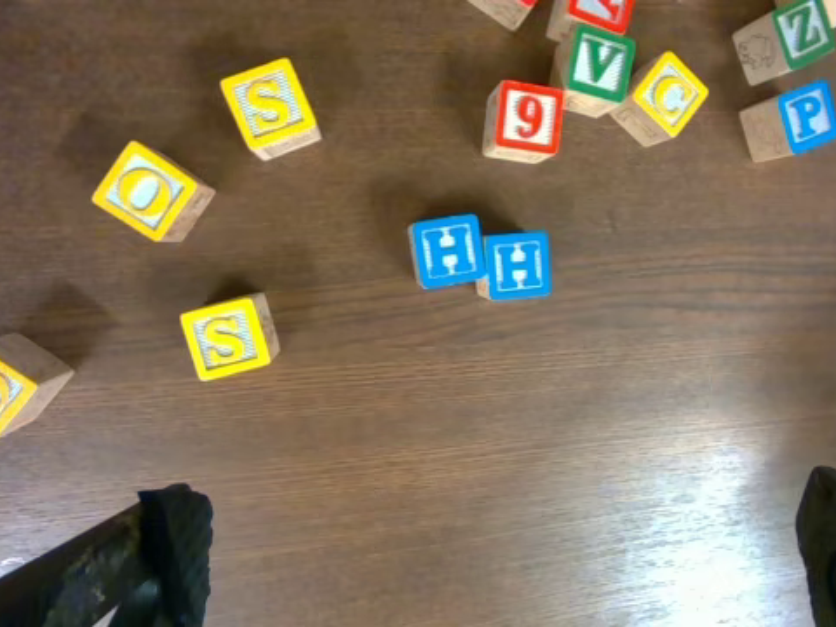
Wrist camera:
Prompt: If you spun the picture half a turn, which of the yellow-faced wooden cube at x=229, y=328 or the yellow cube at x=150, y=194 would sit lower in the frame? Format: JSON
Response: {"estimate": "the yellow cube"}

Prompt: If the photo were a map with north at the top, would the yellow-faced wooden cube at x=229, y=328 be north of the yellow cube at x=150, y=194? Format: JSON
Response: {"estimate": "no"}

